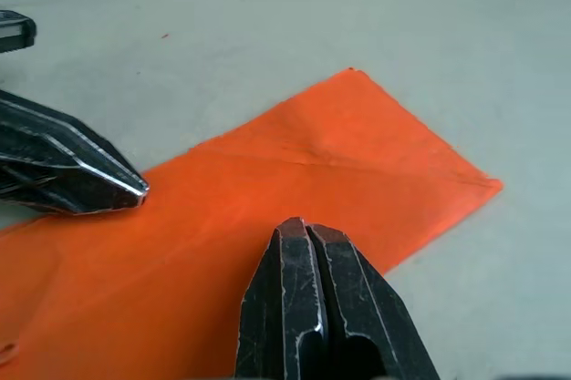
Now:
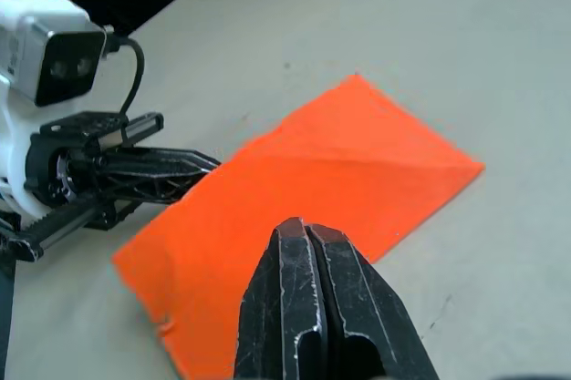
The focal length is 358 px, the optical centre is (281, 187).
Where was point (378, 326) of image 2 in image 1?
on the gripper
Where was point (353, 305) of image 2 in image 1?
on the gripper
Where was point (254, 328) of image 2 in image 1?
on the gripper
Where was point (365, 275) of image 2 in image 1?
on the gripper
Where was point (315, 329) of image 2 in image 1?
on the gripper
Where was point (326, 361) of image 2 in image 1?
on the gripper
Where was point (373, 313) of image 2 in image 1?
on the gripper
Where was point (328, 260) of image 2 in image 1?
on the gripper
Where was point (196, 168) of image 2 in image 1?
moved
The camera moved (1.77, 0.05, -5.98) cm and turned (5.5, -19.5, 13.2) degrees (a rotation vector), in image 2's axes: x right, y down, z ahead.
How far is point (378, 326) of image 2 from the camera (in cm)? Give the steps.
Same point in image 1: it moves with the camera, so can't triangulate
Depth by eye: about 6.1 cm
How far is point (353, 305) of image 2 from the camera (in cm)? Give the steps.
Same point in image 1: it moves with the camera, so can't triangulate
Depth by eye: about 6.3 cm
